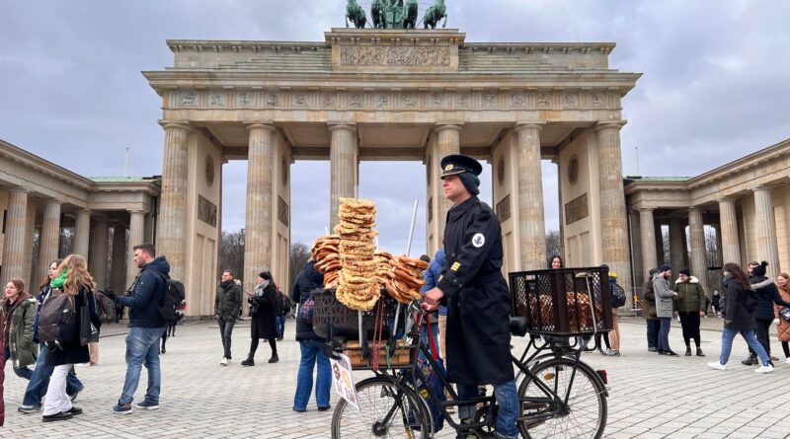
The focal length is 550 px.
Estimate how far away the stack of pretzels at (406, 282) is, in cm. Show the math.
Opposite edges: (412, 257), (400, 302)
Physical size ≈ 32.9 cm
Size in the image = √((412 − 400)² + (302 − 257)²) = 47 px
Depth = focal length × physical size ÷ size in the image = 550 × 32.9 ÷ 47 = 385.0 cm
